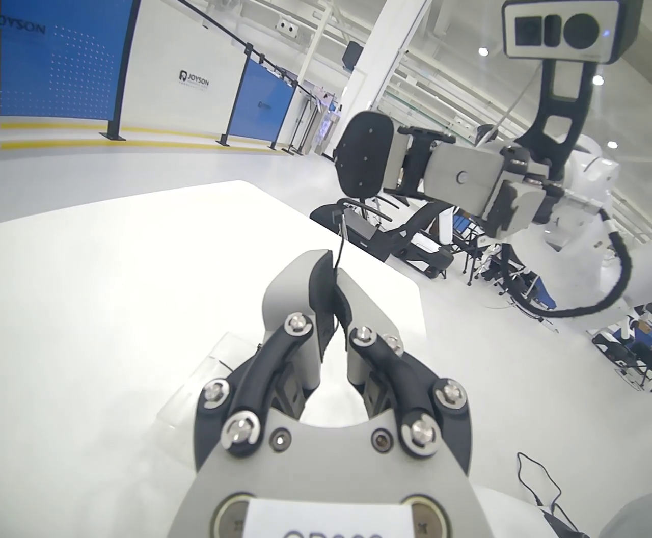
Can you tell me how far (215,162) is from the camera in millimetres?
2503

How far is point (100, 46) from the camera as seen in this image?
55.90 inches

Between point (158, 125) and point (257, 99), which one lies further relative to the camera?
point (257, 99)

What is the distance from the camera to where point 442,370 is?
148.7cm

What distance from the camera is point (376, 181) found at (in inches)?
6.59

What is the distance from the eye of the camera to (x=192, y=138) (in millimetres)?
2600

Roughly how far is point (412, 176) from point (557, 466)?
2054 millimetres

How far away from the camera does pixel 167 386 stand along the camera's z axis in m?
0.21

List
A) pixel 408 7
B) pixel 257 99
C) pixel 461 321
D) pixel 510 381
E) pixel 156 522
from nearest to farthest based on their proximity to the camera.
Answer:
pixel 156 522 < pixel 510 381 < pixel 461 321 < pixel 257 99 < pixel 408 7

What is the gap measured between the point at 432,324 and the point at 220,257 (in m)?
1.83

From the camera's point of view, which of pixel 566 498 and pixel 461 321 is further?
pixel 461 321

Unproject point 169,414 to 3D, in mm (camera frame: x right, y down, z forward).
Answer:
(-133, 119, 192)

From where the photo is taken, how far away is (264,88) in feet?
10.35

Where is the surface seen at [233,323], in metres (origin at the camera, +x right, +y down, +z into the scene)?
(-0.119, 0.067, 0.295)

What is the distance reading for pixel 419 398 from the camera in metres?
0.07

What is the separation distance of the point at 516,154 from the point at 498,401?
1900mm

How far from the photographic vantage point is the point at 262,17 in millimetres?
4032

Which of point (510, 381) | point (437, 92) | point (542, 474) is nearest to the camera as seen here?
point (542, 474)

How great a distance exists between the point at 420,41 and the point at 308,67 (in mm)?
2213

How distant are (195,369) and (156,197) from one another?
344 mm

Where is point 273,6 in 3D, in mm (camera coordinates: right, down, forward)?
(-1049, -4681, 4010)

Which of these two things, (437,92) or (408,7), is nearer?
(408,7)

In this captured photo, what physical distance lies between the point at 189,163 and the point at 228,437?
8.802 feet
